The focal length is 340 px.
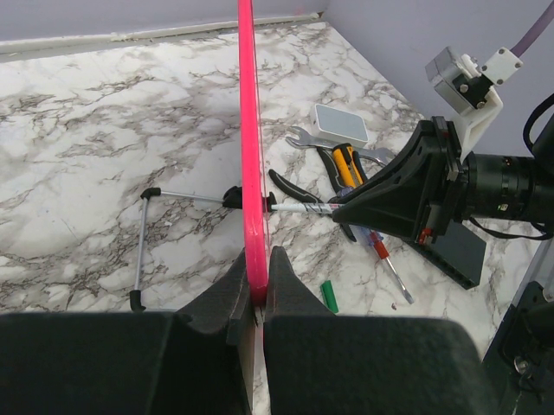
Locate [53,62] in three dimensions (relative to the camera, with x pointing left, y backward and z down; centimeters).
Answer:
(31.5, -46.5, -20.7)

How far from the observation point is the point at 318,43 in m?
0.774

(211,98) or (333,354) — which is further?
(211,98)

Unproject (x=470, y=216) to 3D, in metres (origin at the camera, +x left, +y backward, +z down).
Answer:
(-0.166, -0.293, 0.004)

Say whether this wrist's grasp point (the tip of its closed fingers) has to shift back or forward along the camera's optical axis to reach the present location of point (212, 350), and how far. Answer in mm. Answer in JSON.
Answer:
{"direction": "back", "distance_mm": 100}

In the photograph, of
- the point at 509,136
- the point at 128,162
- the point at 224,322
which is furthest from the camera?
the point at 509,136

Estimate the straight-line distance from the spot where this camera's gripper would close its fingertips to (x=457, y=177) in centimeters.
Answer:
18.3

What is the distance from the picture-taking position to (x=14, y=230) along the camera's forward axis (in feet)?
1.113

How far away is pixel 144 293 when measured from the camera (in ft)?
1.164

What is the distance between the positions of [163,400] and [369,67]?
0.877m

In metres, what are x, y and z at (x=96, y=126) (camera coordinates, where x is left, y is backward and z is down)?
(0.239, -0.438, -0.111)

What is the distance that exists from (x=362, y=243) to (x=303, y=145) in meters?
0.188

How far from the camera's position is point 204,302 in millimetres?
87

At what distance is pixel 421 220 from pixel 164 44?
1.686ft

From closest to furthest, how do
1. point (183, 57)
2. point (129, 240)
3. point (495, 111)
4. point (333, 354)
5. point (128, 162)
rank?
point (333, 354) → point (495, 111) → point (129, 240) → point (128, 162) → point (183, 57)

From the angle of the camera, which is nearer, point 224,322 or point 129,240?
point 224,322

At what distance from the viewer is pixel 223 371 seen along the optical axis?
0.059m

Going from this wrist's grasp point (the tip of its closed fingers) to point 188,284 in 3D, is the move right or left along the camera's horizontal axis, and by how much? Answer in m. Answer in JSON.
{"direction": "left", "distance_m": 0.095}

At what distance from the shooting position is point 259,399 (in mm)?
344

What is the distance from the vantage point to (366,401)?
1.16 inches

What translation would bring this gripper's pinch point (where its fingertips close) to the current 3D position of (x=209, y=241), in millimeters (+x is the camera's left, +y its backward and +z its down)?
(80, -265, 18)

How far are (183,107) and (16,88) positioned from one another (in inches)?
8.09

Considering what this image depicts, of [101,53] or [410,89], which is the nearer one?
[101,53]

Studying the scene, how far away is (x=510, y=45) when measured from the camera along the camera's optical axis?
0.648 metres

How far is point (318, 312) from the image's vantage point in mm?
79

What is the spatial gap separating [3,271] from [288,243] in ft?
1.008

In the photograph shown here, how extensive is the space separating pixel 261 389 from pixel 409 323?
35.9 cm
